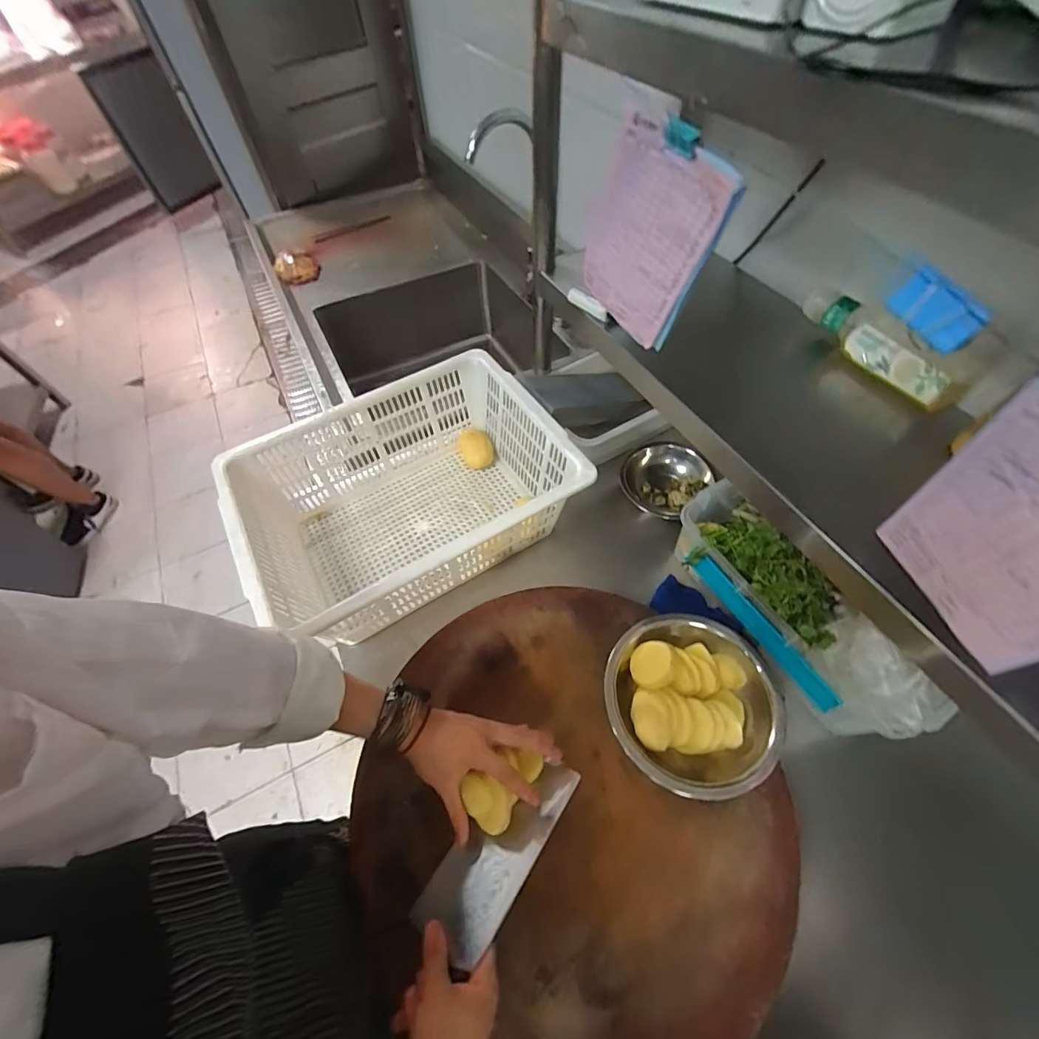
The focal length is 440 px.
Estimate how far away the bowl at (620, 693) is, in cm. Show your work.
Edge pixels: (694, 616), (694, 800)
Actual size ~ 21.6 cm
Size in pixels = 800 - 616 = 184 px
Distance = focal length * actual size / size in pixels = 440 * 21.6 / 184 = 51.7 cm
